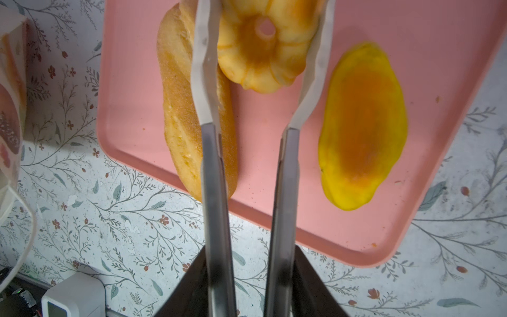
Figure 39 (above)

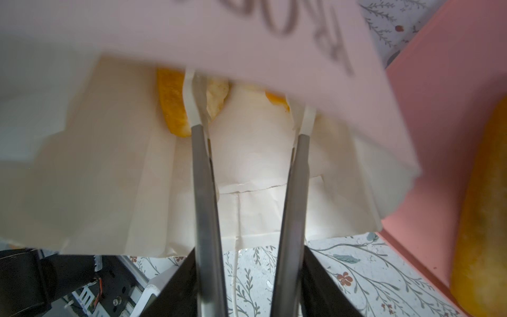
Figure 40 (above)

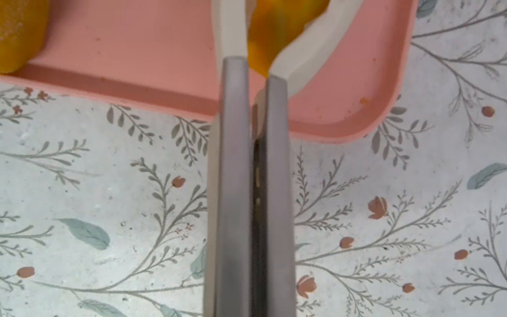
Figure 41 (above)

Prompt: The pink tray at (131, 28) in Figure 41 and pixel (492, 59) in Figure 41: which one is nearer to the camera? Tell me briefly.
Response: The pink tray at (131, 28) in Figure 41.

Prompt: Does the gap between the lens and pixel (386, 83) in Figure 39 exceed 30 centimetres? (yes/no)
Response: no

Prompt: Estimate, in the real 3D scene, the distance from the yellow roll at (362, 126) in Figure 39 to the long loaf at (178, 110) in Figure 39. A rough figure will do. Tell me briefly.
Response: roughly 15 centimetres

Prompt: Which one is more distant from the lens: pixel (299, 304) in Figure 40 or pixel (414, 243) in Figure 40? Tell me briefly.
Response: That would be pixel (414, 243) in Figure 40.

